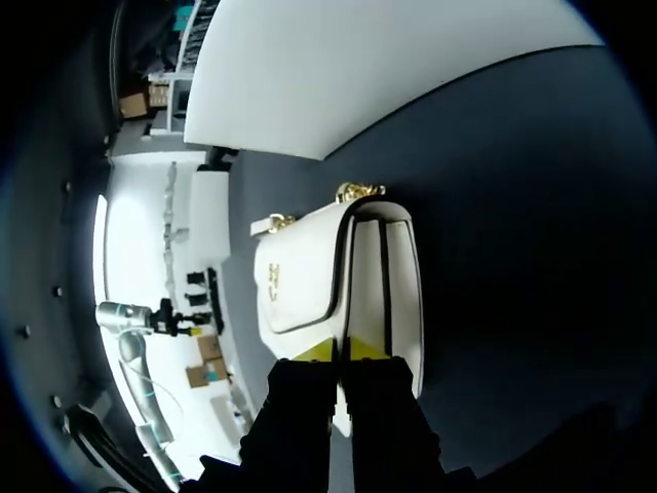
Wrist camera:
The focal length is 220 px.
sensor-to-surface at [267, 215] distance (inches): 14.3
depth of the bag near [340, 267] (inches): 4.4
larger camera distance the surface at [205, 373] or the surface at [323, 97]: surface at [205, 373]
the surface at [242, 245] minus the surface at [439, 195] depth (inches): 15.5
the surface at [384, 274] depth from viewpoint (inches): 4.7
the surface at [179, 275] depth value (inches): 85.7
